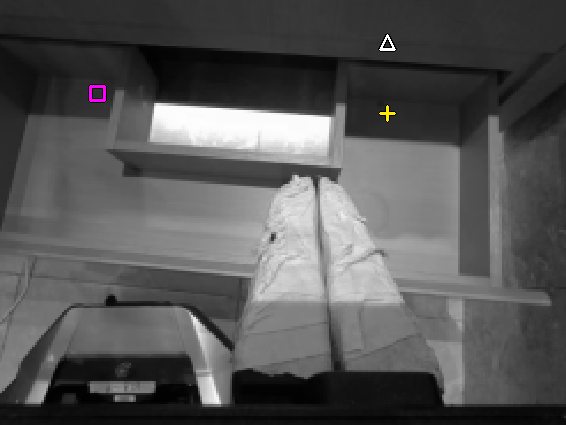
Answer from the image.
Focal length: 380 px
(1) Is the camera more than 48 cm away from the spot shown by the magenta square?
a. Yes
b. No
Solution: a
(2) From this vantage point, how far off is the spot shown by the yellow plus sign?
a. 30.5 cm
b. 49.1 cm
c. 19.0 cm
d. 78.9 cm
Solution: d
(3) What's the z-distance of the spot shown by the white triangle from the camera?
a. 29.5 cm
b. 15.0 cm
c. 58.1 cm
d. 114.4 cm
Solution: c
